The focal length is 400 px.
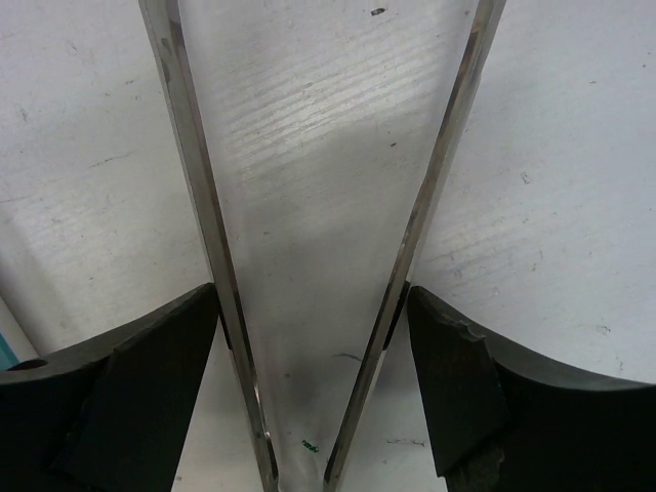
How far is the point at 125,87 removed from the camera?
13.7cm

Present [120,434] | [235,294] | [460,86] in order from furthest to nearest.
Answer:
[235,294] > [460,86] > [120,434]

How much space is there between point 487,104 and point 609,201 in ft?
0.181

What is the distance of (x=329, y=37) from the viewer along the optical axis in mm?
130

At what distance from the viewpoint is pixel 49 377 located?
0.210 feet

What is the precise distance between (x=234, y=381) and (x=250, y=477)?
47mm

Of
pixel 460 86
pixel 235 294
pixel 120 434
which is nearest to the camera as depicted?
pixel 120 434

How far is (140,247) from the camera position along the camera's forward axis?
151 mm

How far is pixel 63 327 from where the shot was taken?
0.160 meters

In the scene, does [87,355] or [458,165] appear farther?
[458,165]

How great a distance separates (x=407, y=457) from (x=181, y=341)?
112 mm

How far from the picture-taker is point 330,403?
0.536ft

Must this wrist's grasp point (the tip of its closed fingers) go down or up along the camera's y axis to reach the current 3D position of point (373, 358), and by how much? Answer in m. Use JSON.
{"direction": "down", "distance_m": 0.025}

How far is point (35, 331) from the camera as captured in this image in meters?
0.161

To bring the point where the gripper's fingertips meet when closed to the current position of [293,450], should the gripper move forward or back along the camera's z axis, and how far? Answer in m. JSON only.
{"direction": "forward", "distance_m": 0.020}

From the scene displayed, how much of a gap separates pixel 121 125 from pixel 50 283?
6.9 centimetres

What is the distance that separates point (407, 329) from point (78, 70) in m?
0.150

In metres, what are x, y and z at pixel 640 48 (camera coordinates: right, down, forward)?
(0.099, -0.065, 0.127)

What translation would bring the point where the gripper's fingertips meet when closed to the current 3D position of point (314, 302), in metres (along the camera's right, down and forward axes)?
(0.001, 0.003, 0.003)

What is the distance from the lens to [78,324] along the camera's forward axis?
160mm

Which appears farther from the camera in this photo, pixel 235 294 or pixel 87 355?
pixel 235 294

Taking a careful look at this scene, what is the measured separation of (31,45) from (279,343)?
13.6cm

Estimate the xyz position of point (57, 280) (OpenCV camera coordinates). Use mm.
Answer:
(-106, 11, 155)

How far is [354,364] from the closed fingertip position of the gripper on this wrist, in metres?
0.034

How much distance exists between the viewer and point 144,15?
131 millimetres

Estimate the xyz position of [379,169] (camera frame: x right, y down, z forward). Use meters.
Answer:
(0.018, -0.029, 0.140)

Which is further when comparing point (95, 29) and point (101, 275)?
point (101, 275)
